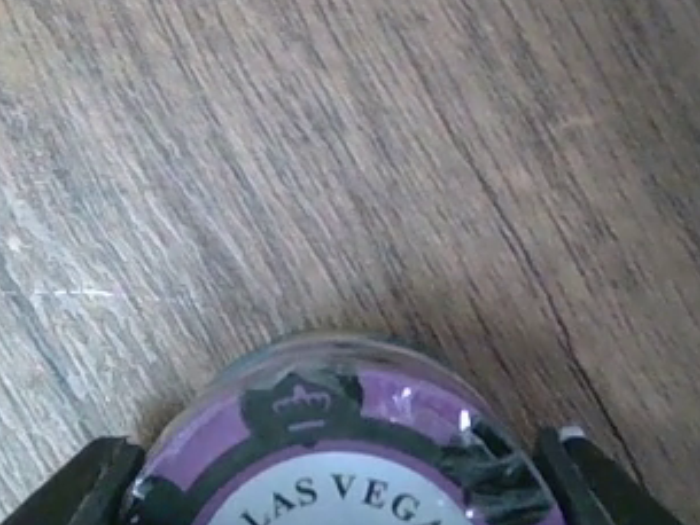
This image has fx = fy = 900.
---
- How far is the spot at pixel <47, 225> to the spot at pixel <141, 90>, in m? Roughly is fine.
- 0.02 metres
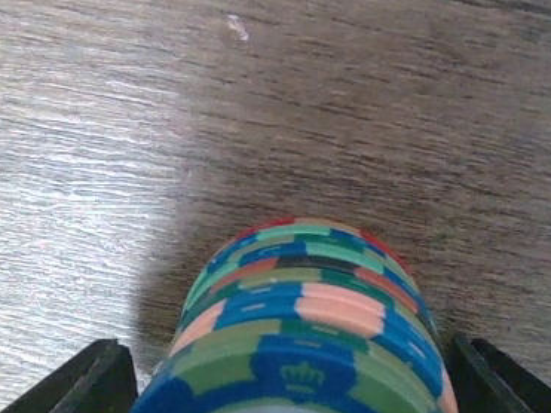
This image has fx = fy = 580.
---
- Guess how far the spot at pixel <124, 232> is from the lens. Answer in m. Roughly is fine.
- 0.10 metres
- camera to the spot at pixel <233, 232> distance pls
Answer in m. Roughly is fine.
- 0.10 metres
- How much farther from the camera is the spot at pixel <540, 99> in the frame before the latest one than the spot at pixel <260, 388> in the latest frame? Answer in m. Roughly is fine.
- 0.04 metres
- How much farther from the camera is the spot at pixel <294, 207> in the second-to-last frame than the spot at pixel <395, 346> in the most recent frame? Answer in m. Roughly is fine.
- 0.03 metres
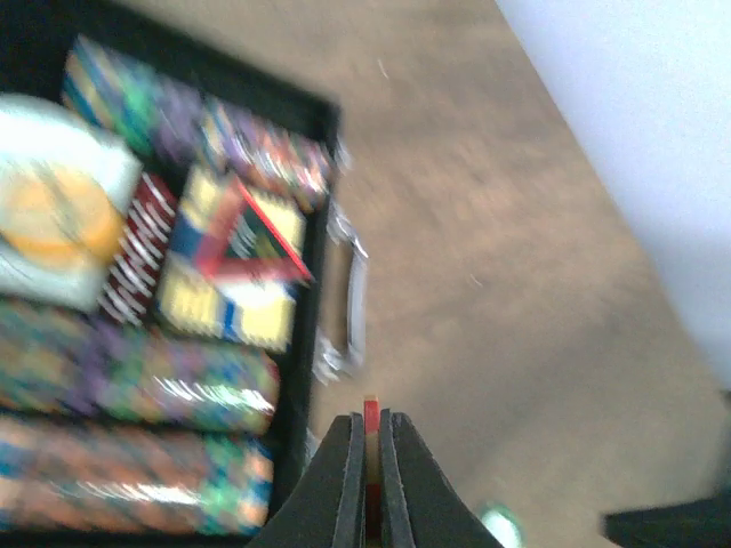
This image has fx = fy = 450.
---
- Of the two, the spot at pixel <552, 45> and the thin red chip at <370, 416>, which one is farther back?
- the spot at pixel <552, 45>
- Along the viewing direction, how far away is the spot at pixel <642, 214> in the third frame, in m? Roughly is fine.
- 0.62 metres
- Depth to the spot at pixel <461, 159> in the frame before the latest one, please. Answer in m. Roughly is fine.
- 0.09 metres
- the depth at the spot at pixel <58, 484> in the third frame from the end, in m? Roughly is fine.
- 0.08 metres
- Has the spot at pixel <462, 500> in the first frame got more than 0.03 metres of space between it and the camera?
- yes
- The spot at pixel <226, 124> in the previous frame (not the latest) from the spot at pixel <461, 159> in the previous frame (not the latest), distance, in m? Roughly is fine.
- 0.04 metres
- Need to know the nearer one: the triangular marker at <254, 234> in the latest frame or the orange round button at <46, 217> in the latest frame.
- the orange round button
